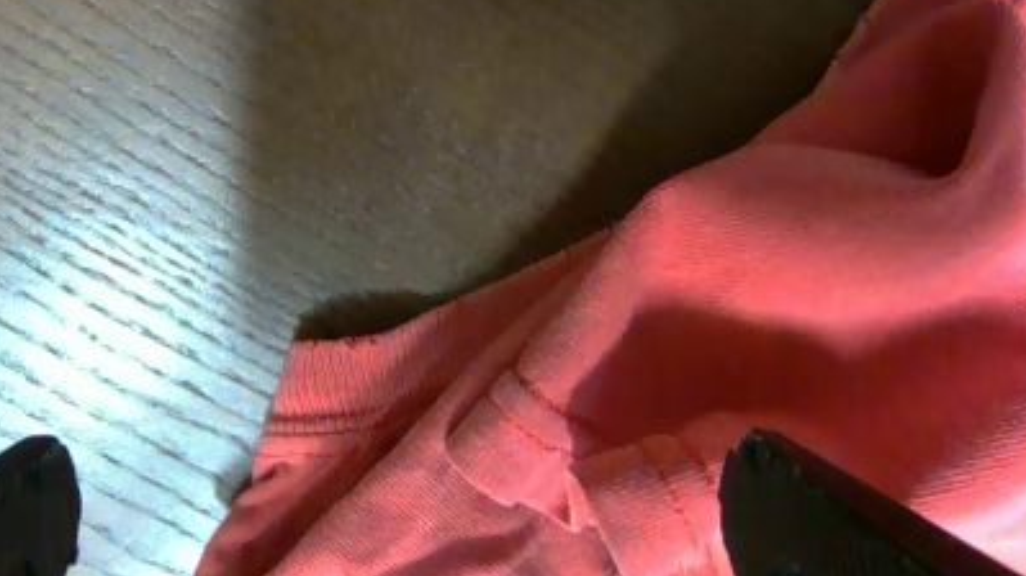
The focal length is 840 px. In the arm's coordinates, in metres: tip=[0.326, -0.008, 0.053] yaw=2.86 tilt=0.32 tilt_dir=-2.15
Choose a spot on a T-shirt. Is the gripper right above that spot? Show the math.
T-shirt: pixel (914, 286)
Going straight down, the gripper lands at: (365, 308)
Gap right in the image: about 0.082 m
Gap up in the image: about 0.013 m
Image right, in the arm's axes = (cos(yaw), sin(yaw)) = (cos(2.86), sin(2.86)) = (-0.961, 0.278)
Image up, in the arm's axes = (-sin(yaw), cos(yaw)) = (-0.278, -0.961)
Move = gap right * image right + gap up * image up = 0.082 * (-0.961, 0.278) + 0.013 * (-0.278, -0.961) = (-0.082, 0.010) m
Goal = tip + move = (0.326, -0.008) + (-0.082, 0.010) = (0.244, 0.002) m
Distance to move = sqrt((-0.082)^2 + 0.010^2) = 0.083 m
Lined up (within 0.02 m)? 0.083 >= 0.02, so no
